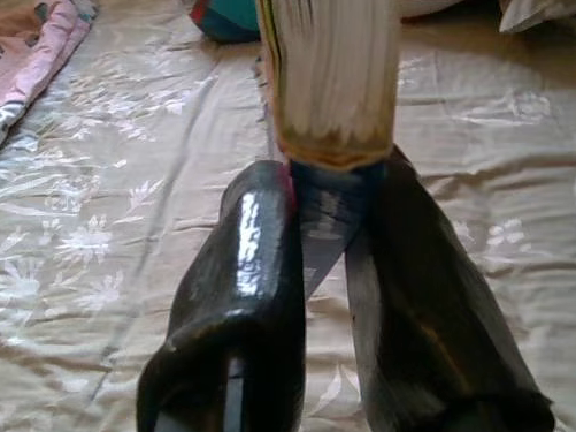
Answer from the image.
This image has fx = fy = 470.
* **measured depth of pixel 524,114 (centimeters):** 65.7
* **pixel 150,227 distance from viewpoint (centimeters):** 61.7
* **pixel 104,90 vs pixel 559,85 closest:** pixel 559,85
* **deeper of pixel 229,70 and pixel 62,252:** pixel 229,70
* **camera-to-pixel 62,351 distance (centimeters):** 49.9
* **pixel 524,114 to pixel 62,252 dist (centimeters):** 66.9
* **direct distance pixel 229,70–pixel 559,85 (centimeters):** 56.2
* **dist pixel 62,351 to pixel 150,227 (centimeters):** 18.6
